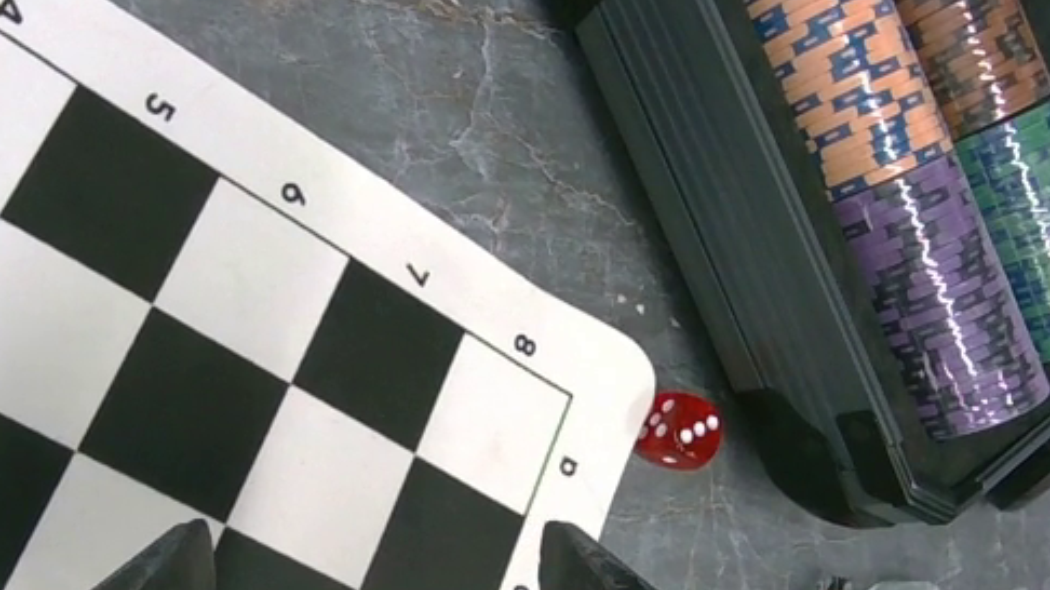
check: width of the red die @ (681,428) < 0.9 centimetres?
Answer:
no
